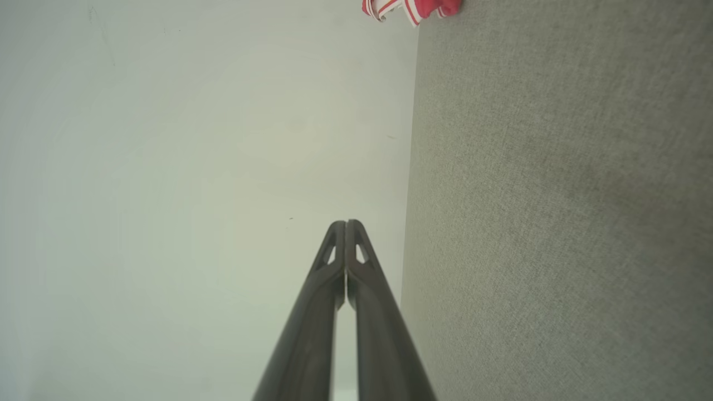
What's the camera's distance to pixel (125, 201)? No need to be exact.
I'd say 420mm.
What's the camera's distance to pixel (54, 222)? No need to be exact.
I'd say 429mm.
What's the camera's distance to pixel (128, 264)? No need to be exact.
I'd say 457mm.
What's the camera's distance to pixel (81, 293)? No need to be exact.
I'd say 482mm.
What's the camera's distance to pixel (134, 228)? No need to be exact.
I'd say 433mm.
